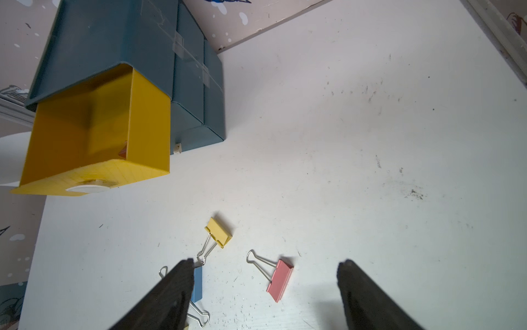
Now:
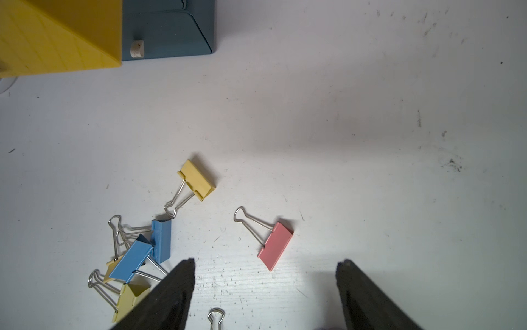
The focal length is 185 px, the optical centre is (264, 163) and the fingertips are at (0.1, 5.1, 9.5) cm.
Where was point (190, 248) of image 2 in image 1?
[216, 289]
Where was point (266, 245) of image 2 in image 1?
[272, 281]
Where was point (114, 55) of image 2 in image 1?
[164, 169]
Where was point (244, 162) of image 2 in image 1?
[251, 214]
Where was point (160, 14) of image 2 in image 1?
[190, 130]
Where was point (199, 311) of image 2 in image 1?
out of view
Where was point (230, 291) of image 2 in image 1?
[249, 325]
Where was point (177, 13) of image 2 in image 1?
[199, 127]
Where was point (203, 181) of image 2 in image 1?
[222, 232]
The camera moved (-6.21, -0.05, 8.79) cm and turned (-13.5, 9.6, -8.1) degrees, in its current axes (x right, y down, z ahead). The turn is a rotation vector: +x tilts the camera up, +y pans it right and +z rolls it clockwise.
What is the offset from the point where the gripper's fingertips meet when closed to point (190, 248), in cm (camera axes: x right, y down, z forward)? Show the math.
Same point in image 1: (216, 289)
Lens distortion: small, but non-square pixels can throw off triangulation
Estimated depth ≈ 26.2 cm
Right of the camera ≈ -10.5 cm
Down from the camera ≈ 11.3 cm
Offset = (right, down, depth) - fingertips = (-10.5, 11.3, 26.2) - (0.1, 5.1, 9.5) = (-10.6, 6.2, 16.7) cm
Is that point where the fingertips would close? no
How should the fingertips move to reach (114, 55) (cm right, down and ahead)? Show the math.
Same point in image 1: (164, 169)
Lens distortion: small, but non-square pixels can throw off triangulation
Estimated depth ≈ 11.5 cm
Right of the camera ≈ -9.4 cm
Down from the camera ≈ -6.3 cm
Offset = (right, down, depth) - fingertips = (-9.4, -6.3, 11.5) - (0.1, 5.1, 9.5) = (-9.5, -11.4, 2.0) cm
Is that point where the fingertips would close? no
